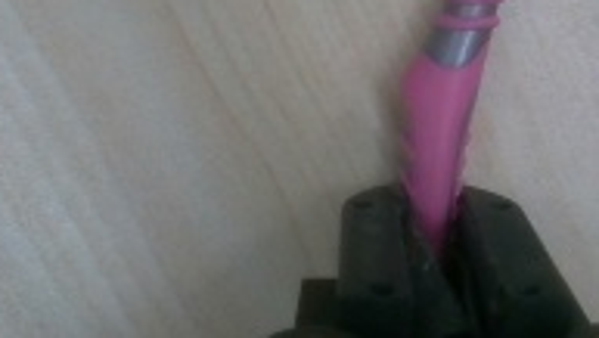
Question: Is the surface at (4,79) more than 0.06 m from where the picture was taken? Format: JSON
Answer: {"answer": true}

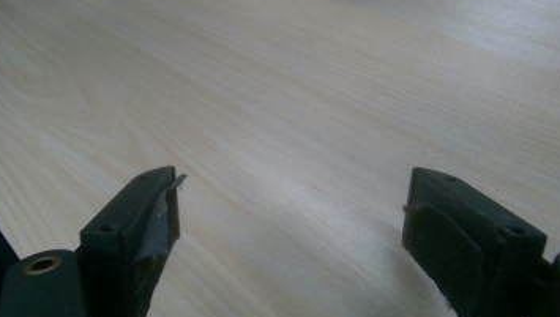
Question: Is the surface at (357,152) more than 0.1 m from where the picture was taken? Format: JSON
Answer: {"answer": true}

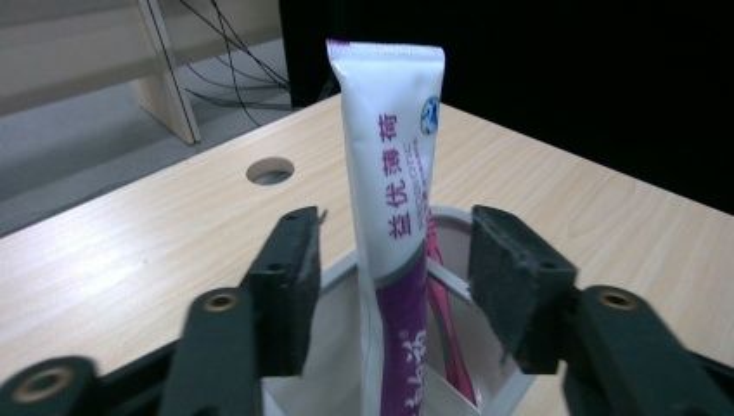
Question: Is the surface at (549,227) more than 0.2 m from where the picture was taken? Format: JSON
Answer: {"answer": true}

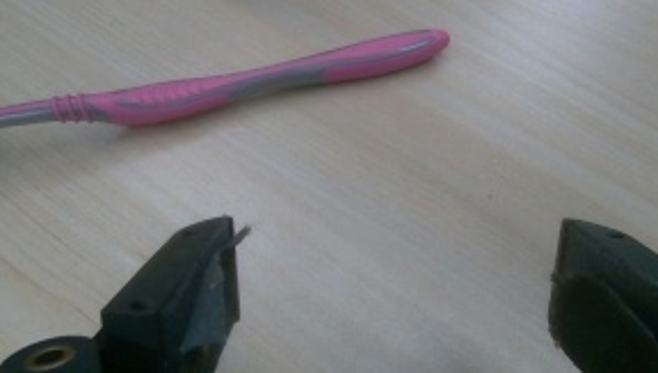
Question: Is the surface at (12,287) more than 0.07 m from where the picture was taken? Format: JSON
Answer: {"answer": true}

